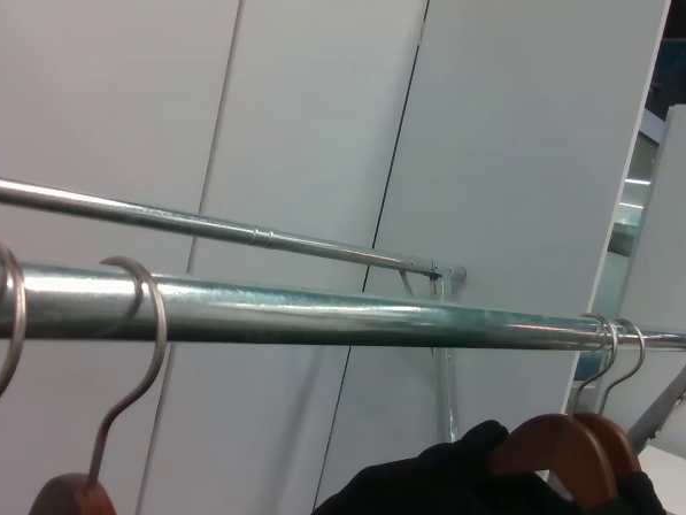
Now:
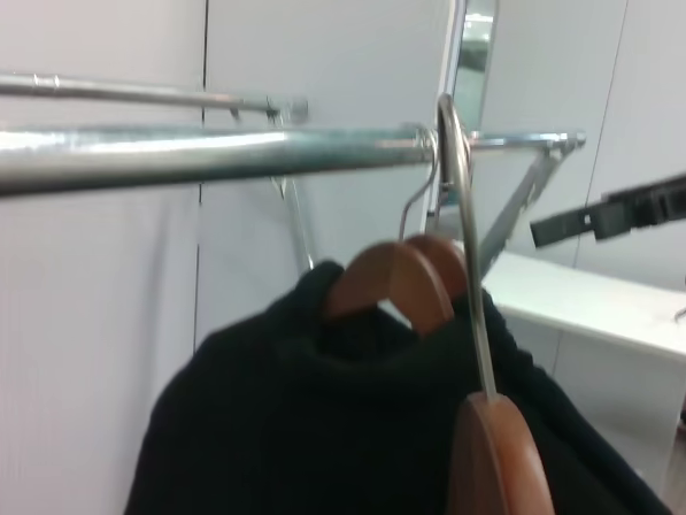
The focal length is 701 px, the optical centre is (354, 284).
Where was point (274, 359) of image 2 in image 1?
[433, 506]
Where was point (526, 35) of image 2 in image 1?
[676, 230]
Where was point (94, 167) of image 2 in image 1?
[373, 324]
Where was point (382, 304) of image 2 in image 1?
[539, 472]
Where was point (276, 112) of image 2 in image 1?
[438, 277]
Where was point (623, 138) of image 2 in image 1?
out of view
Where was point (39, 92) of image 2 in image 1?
[257, 242]
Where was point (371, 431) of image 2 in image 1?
out of view
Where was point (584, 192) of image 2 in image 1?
out of view
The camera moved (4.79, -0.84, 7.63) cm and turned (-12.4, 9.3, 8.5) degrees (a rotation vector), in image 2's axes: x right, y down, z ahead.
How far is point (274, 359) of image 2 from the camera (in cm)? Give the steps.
Same point in image 1: (433, 506)
Lens distortion: small
With the camera's turn undone = (433, 506) rotated by (12.4, -9.3, -8.5) degrees = (337, 342)
Parallax in x = 337 − 274 = 63 px
Pixels from centre = 337 − 354 = -17 px
Depth = (focal length × move right − pixels from centre × move ahead) ÷ parallax = (701 × 4.79 − (-17) × 7.63) ÷ 63 = (3357.79 − (-129.71)) ÷ 63 = 3487.5 ÷ 63 = 55.4 cm
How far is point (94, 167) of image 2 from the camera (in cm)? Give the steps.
Same point in image 1: (373, 324)
Lens distortion: small
With the camera's turn undone = (373, 324) rotated by (12.4, -9.3, -8.5) degrees = (253, 176)
Parallax in x = 253 − 94 = 159 px
Pixels from centre = 253 − 354 = -101 px
Depth = (focal length × move right − pixels from centre × move ahead) ÷ parallax = (701 × 4.79 − (-101) × 7.63) ÷ 159 = (3357.79 − (-770.63)) ÷ 159 = 4128.42 ÷ 159 = 26.0 cm
